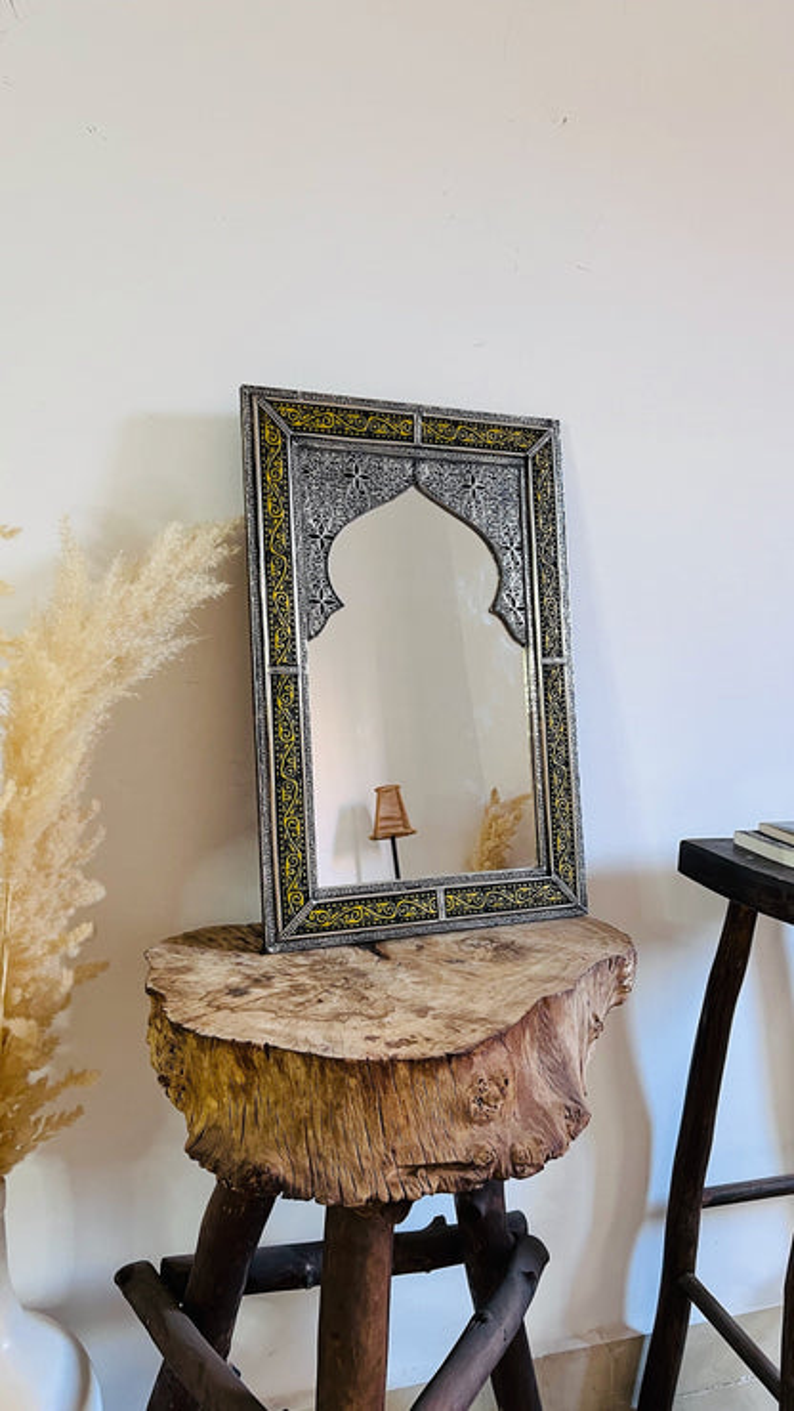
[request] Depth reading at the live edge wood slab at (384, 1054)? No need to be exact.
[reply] ~991 millimetres
